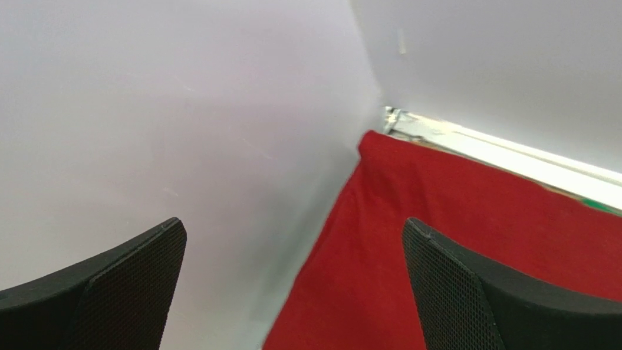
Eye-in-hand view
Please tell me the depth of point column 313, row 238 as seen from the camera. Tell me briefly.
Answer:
Somewhere near 16.4 inches.
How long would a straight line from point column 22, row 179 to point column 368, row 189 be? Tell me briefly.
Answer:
Estimated: 11.9 inches.
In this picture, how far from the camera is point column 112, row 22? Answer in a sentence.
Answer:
It's about 7.4 inches away.
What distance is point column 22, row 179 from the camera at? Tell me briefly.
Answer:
7.0 inches.
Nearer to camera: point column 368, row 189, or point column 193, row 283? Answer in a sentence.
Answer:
The closer one is point column 193, row 283.
